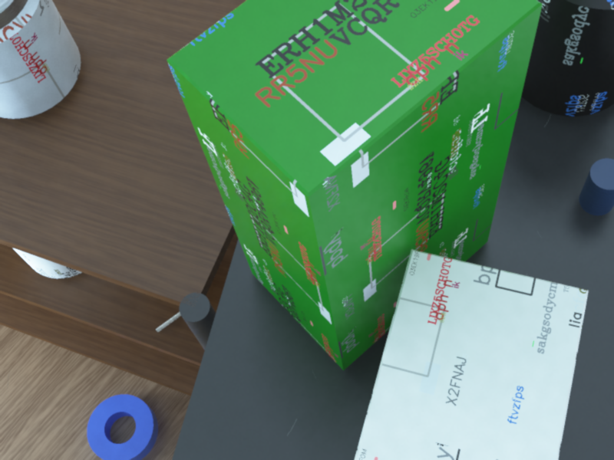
Please report the distance between the lens and the spot at (163, 379).
Options: 88 centimetres | 20 centimetres | 42 centimetres | 9 centimetres
Answer: 88 centimetres
Which is nearest the camera out of the box at (356, 142) and the spot at (535, 114)?
Options: the spot at (535, 114) | the box at (356, 142)
Answer: the box at (356, 142)
Let me know the depth of the cap at (599, 188).
Options: 19 centimetres | 39 centimetres
Answer: 39 centimetres
How far off is the spot at (117, 41) from whoever took this picture?
Options: 92 centimetres | 131 centimetres | 65 centimetres
Answer: 65 centimetres
Say how far the box at (356, 142) is from the cap at (599, 188).
Options: 30 centimetres | 19 centimetres
Answer: 19 centimetres
Measure how far the spot at (89, 333) and the spot at (163, 379) are from each other.
Options: 15 centimetres | 10 centimetres
Answer: 10 centimetres
Find the distance between the spot at (54, 319) and the camera.
Options: 50 centimetres | 27 centimetres | 92 centimetres
Answer: 92 centimetres
Between the spot at (140, 116) and the spot at (41, 326), what's closest to the camera?
Options: the spot at (140, 116) | the spot at (41, 326)
Answer: the spot at (140, 116)
